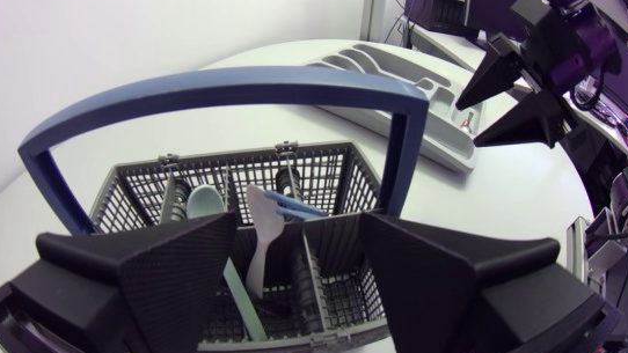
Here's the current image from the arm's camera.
**Question:** Give me the depth of the pale green spoon at pixel (x=204, y=199).
**Answer:** 13.8 centimetres.

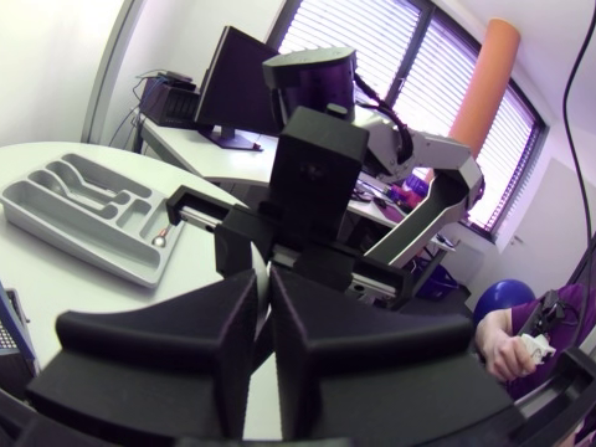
**Question:** Give me the depth of the spot at pixel (x=395, y=35).
**Answer:** 197.8 centimetres.

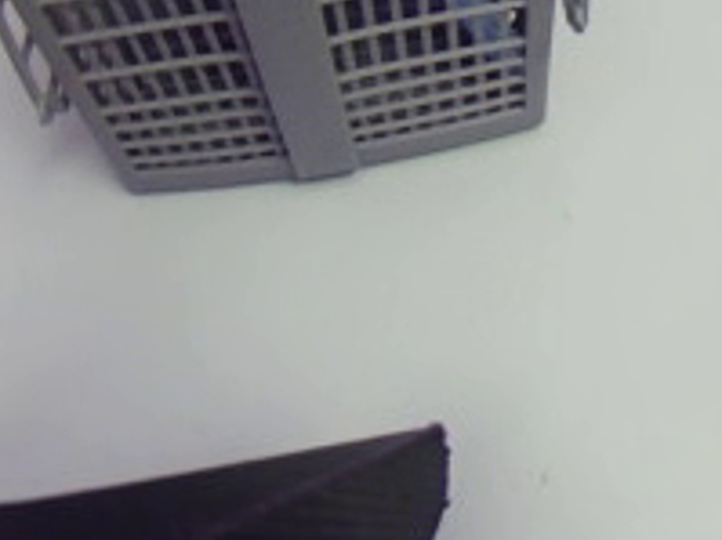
**Question:** Give me the depth of the spot at pixel (x=270, y=222).
**Answer:** 26.3 centimetres.

